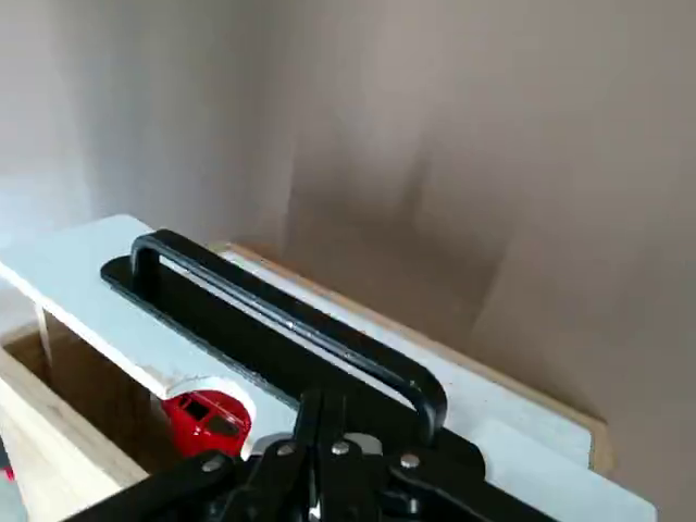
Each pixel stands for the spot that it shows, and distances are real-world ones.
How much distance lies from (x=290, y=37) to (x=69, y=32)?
11.01 inches

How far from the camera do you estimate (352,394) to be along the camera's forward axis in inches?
6.27

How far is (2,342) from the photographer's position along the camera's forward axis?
24.9 centimetres

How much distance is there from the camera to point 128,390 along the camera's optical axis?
1.051 feet

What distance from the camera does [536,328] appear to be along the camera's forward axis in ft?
0.917

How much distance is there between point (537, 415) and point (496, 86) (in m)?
0.208

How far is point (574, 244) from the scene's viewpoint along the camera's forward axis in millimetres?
249

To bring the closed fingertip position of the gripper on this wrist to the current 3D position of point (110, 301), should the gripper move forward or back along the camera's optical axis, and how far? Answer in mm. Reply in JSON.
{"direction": "forward", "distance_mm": 32}

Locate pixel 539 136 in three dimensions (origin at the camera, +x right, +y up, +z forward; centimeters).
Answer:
(10.8, 7.2, 23.8)

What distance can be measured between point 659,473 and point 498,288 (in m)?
0.156

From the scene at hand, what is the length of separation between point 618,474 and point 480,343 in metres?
0.126

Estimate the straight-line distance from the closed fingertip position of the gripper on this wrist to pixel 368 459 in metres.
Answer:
0.052

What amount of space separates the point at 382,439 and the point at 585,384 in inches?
7.69

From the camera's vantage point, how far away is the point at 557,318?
0.885 ft

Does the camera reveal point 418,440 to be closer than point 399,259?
Yes

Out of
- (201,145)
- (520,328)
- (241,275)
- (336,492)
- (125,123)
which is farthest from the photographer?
(125,123)

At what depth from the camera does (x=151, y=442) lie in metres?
0.338

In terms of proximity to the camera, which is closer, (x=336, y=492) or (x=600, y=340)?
(x=336, y=492)

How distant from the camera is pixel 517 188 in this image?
25.5cm

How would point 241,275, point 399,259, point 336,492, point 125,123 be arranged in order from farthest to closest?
1. point 125,123
2. point 399,259
3. point 241,275
4. point 336,492

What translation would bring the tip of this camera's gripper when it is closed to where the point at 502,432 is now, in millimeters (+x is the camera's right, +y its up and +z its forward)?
(75, -19, 26)

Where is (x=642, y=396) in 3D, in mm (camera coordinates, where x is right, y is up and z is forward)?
(182, -83, 260)

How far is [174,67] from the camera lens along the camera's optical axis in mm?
365

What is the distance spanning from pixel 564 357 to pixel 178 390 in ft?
0.782

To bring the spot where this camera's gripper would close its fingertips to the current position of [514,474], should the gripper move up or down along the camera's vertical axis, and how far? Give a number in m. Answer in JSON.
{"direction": "down", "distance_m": 0.029}

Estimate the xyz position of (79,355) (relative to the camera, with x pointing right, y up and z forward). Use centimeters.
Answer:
(-18.1, -6.2, 28.0)

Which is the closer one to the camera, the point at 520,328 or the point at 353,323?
the point at 520,328
